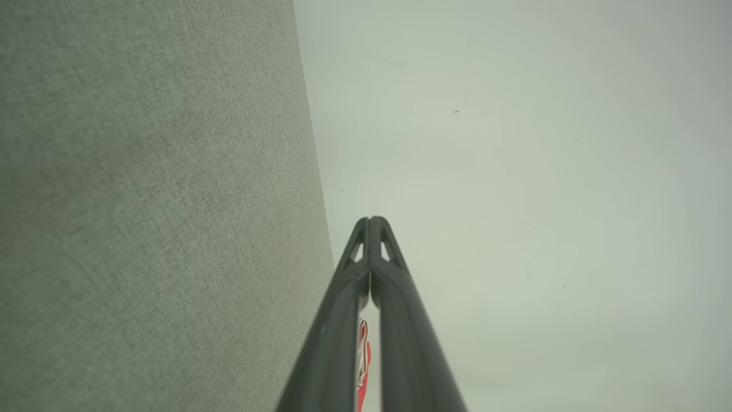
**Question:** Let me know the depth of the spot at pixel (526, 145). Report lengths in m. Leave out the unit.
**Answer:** 0.412

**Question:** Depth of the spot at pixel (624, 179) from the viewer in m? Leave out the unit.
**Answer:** 0.395

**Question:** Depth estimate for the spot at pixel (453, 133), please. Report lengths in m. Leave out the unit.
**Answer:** 0.427

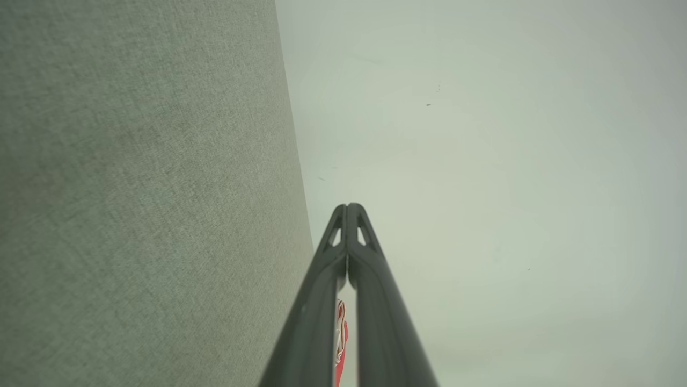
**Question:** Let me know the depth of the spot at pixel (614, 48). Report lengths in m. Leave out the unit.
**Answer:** 0.325

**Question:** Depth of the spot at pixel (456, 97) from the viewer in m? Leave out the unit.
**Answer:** 0.362

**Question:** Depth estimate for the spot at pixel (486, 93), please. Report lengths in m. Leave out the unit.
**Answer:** 0.350

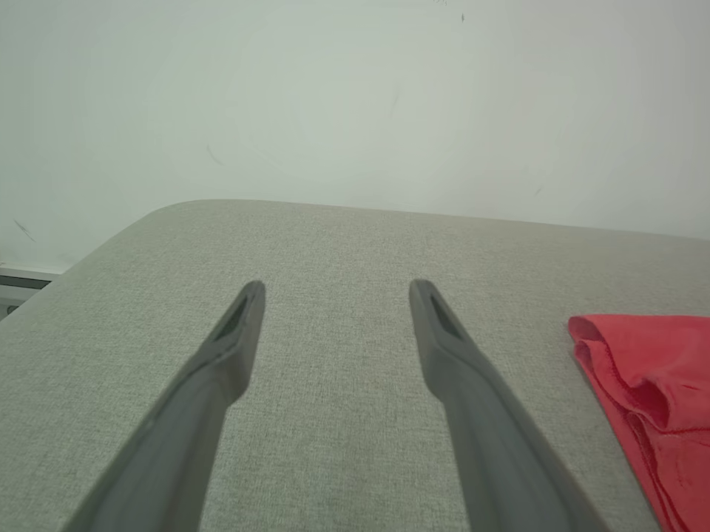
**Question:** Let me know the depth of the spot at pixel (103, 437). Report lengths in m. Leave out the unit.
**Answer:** 0.189

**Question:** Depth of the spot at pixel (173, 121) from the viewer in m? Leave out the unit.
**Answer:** 0.638

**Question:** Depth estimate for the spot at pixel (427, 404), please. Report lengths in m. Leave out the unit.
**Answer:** 0.227

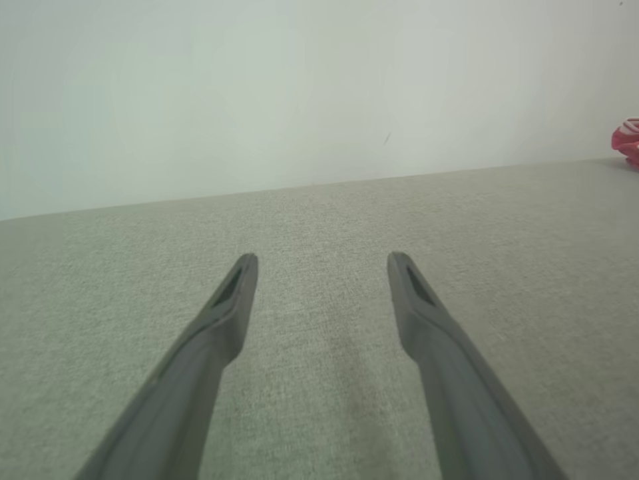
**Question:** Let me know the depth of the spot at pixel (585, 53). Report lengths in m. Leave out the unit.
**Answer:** 0.526

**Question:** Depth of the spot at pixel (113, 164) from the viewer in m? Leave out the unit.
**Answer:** 0.453

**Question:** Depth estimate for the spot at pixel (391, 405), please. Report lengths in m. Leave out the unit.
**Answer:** 0.137

